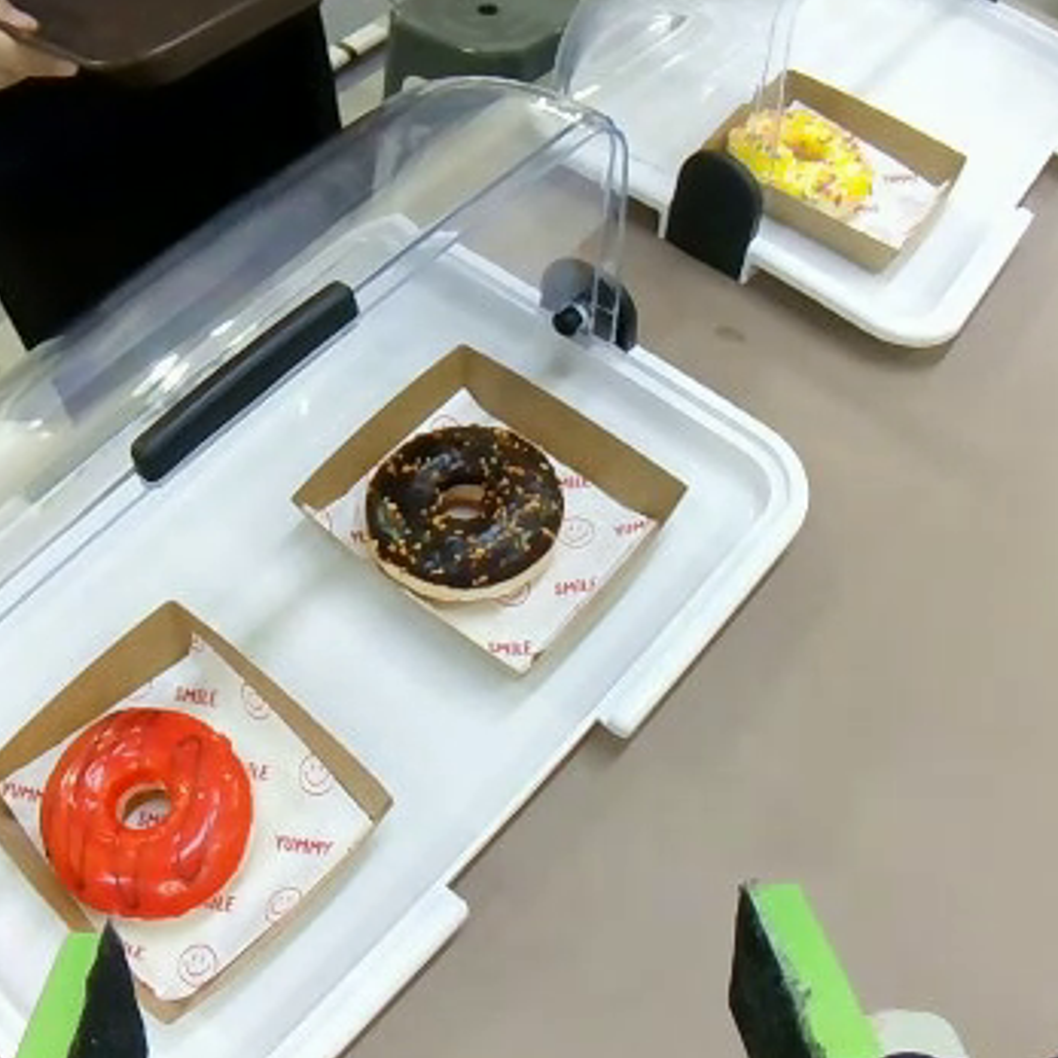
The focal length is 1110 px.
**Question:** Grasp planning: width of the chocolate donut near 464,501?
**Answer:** 9.0 cm.

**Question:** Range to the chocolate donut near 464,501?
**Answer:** 51.5 cm.

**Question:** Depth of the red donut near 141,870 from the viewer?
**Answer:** 42.6 cm.

